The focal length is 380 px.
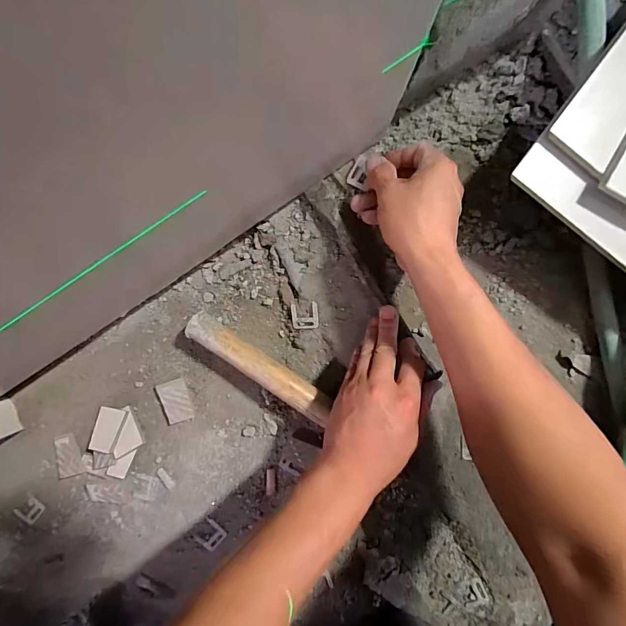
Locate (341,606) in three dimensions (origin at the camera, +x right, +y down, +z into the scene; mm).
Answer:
(33, 357, 460)

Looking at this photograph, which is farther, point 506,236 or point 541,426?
point 506,236

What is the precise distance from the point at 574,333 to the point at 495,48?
29.7cm

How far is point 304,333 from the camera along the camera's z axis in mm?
435

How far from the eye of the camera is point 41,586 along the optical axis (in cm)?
45.1

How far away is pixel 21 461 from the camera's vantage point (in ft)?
1.48

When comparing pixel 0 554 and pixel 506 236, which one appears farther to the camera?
pixel 0 554

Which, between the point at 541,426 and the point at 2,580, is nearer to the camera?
the point at 541,426

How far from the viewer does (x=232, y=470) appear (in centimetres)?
45.6

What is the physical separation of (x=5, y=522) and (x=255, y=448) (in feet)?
1.04

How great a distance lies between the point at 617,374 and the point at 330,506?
1.061ft

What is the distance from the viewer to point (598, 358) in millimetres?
405

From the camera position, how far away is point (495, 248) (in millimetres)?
403

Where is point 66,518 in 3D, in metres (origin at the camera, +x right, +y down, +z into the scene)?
(-0.299, 0.249, 0.453)

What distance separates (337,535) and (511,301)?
288mm

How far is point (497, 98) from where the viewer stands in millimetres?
390

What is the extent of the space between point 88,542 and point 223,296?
34.3 cm

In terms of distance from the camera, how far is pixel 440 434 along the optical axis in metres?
0.43

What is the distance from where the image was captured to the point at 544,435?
262 mm

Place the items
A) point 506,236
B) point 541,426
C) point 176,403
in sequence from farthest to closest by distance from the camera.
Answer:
point 176,403 > point 506,236 > point 541,426

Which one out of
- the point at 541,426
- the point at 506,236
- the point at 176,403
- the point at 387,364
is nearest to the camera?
the point at 541,426

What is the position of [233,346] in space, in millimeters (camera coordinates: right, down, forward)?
(-85, 37, 404)

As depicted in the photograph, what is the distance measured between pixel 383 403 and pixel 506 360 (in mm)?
100
